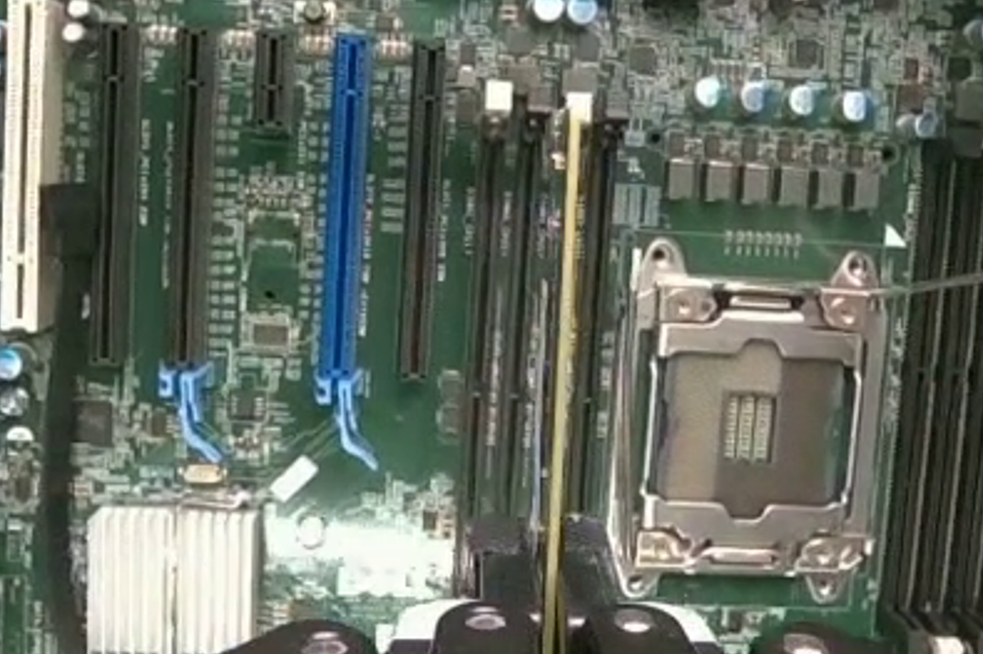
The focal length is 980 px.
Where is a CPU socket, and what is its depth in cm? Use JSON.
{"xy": [747, 394], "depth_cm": 27.5}
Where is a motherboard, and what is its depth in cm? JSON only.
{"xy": [493, 190], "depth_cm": 26.6}
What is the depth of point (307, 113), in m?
0.26
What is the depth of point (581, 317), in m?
0.27
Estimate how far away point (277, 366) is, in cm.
26.8
